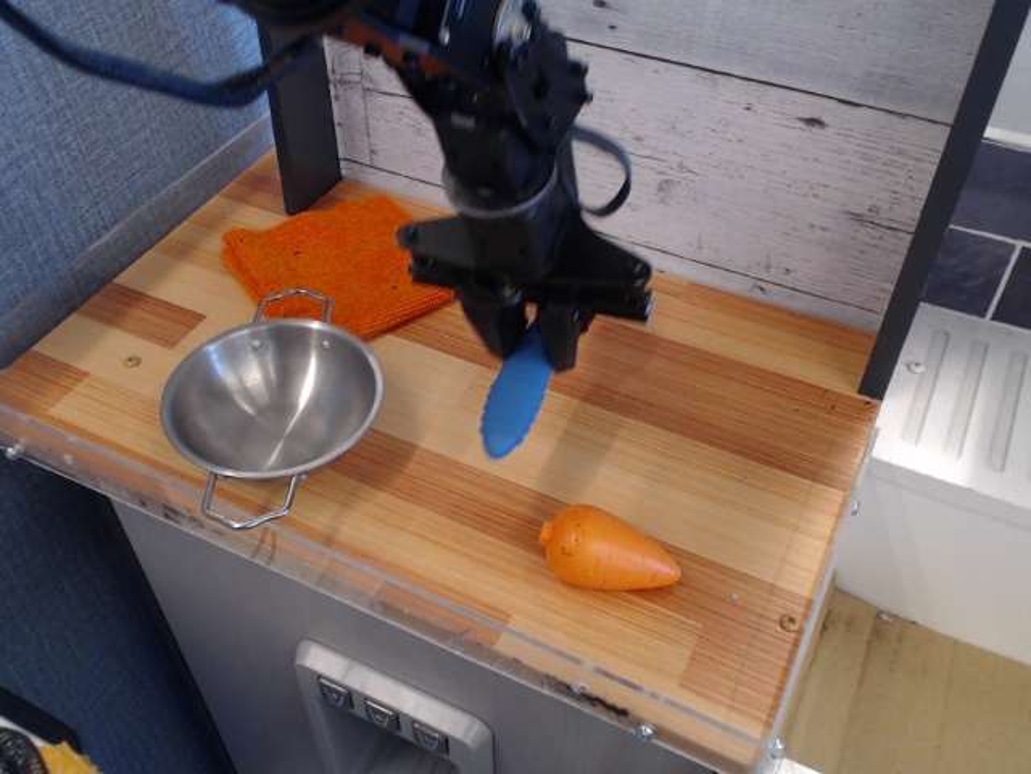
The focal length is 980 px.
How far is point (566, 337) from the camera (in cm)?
39.3
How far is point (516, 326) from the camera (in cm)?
43.1
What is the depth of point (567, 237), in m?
0.377
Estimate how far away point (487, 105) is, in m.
0.308
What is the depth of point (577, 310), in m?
0.377
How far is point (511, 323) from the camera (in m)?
0.423
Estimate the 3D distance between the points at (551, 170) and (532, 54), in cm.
5.5
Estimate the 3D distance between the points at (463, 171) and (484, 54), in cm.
7.2
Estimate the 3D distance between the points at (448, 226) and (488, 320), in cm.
4.1
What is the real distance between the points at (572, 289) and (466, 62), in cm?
13.5
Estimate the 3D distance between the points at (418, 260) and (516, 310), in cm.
5.1
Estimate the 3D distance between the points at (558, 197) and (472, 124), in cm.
6.5
